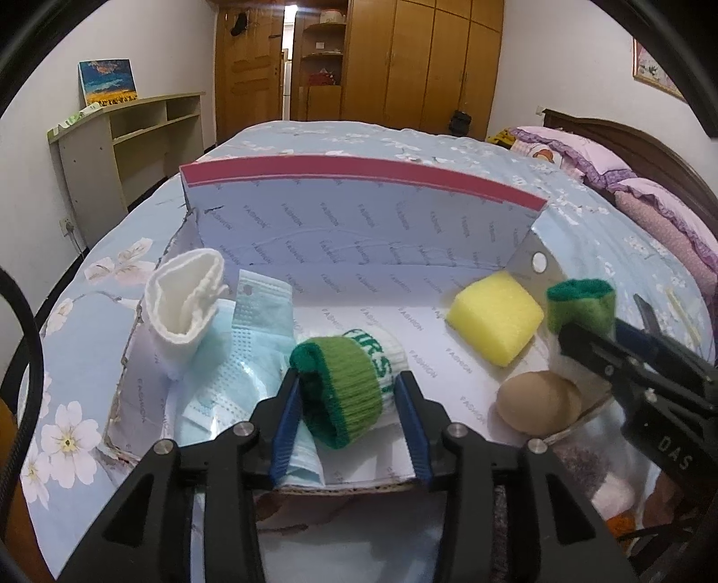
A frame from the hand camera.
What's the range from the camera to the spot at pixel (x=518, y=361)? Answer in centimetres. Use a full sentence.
The range from the camera to the spot at pixel (x=518, y=361) is 17.1 cm.

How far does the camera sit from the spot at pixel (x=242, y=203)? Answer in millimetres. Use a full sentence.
The spot at pixel (x=242, y=203) lies at roughly 169 mm from the camera.

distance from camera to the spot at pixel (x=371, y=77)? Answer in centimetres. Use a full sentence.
The distance from the camera to the spot at pixel (x=371, y=77) is 195.7 cm.

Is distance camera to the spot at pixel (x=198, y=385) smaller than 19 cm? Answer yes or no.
yes

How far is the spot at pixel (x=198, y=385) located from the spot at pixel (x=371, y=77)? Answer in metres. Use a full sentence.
The segment joining the spot at pixel (x=198, y=385) and the spot at pixel (x=371, y=77) has a length of 2.917 m.

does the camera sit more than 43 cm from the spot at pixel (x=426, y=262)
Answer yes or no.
no

